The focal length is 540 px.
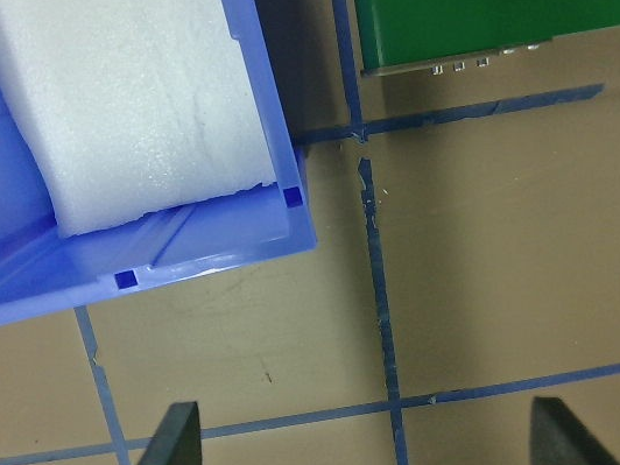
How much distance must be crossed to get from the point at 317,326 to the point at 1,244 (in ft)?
0.765

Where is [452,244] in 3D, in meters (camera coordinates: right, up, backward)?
(0.112, -0.009, -0.423)

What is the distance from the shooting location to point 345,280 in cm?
43.0

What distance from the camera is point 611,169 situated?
0.408 meters

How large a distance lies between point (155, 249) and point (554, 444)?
0.230m

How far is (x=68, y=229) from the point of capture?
0.378 metres

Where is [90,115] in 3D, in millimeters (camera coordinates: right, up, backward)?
(-145, 77, -357)

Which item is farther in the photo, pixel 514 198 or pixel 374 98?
pixel 514 198

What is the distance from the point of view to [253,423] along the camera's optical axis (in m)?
0.468

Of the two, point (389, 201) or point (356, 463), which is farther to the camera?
point (356, 463)

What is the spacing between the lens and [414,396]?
0.464 meters

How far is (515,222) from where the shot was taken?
41.9cm

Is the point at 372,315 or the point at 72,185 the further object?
the point at 372,315

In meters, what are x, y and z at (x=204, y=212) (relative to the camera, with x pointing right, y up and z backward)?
(-0.070, 0.013, -0.360)

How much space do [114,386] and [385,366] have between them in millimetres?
225

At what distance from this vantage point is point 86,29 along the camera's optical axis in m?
0.341

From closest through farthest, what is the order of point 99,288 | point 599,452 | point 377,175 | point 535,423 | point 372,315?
point 599,452 → point 535,423 → point 99,288 → point 377,175 → point 372,315

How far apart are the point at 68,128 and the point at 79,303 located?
0.138 meters

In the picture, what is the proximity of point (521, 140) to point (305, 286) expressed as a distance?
0.198 metres

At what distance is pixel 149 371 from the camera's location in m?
0.450

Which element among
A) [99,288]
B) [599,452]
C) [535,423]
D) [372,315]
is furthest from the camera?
[372,315]

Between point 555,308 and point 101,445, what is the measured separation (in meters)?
0.399

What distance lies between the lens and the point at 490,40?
319 millimetres
